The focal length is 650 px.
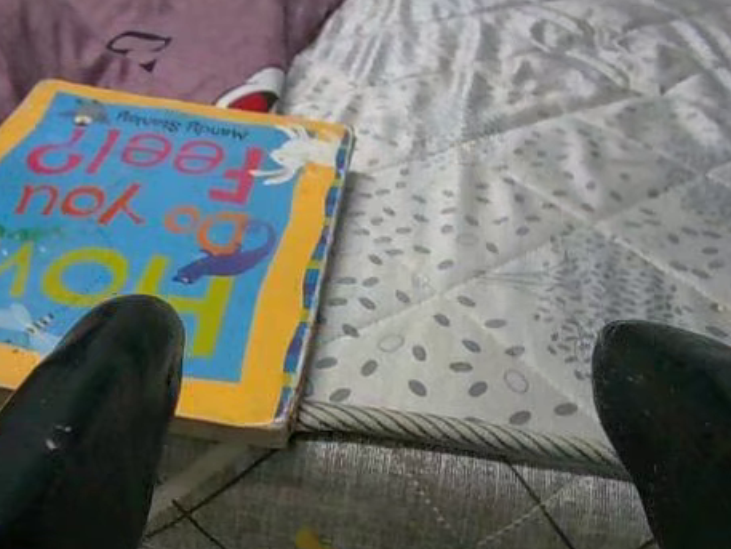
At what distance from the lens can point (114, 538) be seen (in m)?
0.073

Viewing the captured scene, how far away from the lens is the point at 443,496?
21.9 cm

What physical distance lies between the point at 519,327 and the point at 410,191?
11.1 cm

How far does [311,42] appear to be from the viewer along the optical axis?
51.7 cm

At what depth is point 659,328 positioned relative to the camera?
93 mm

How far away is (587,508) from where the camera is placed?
21.5cm

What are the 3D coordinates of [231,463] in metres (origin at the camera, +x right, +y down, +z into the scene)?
(-0.046, 0.065, 0.223)

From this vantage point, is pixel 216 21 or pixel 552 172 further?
pixel 216 21

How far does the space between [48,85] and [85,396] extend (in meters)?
0.325

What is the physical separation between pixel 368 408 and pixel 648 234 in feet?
0.605

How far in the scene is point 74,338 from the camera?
8.1 cm

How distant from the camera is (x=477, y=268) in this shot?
29.9 cm

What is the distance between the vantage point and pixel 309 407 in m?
0.227

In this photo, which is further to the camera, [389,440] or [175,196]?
[175,196]

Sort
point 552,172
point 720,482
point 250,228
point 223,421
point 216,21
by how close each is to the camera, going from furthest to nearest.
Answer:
point 216,21
point 552,172
point 250,228
point 223,421
point 720,482

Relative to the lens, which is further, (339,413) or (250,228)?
(250,228)

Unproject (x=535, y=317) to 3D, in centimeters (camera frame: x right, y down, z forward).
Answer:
(7.1, 1.8, 27.3)

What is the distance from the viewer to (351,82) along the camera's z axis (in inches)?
18.16

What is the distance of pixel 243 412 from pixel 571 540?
11.7cm

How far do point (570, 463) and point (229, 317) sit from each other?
0.131 meters

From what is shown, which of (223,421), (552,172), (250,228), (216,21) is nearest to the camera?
(223,421)

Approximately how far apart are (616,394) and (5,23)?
363 millimetres

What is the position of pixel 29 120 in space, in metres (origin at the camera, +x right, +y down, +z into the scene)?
(-0.164, -0.075, 0.318)
